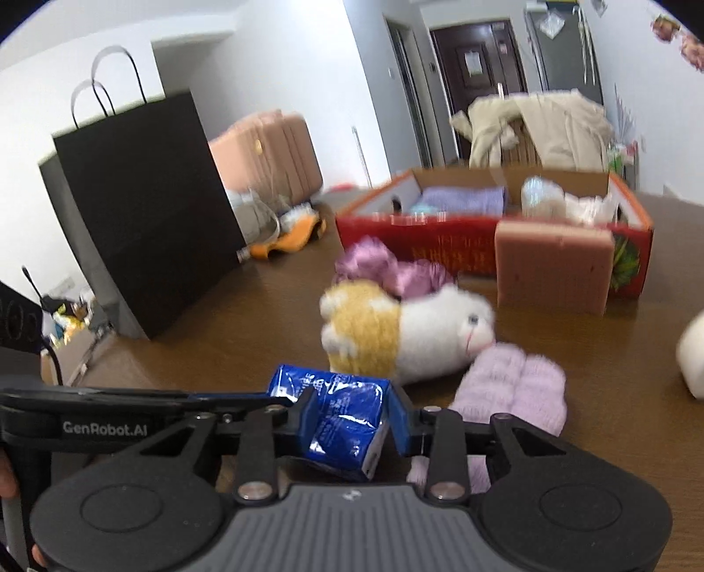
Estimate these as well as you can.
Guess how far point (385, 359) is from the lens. ~20.2 cm.
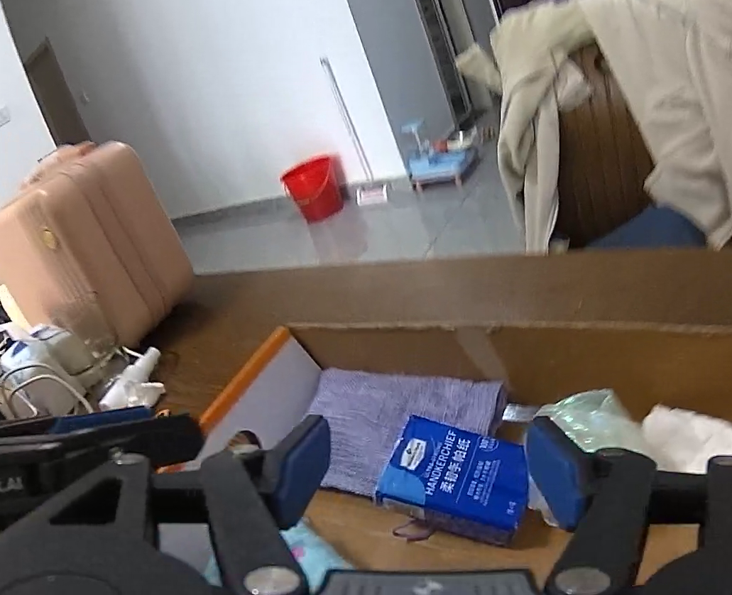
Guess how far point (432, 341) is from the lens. ~32.9 cm.
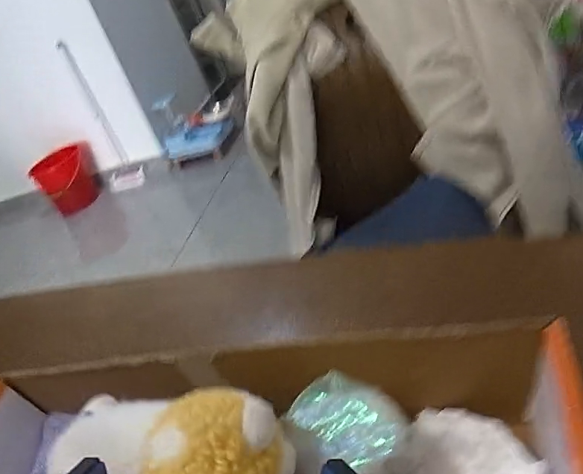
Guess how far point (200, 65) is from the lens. ~341.1 cm.
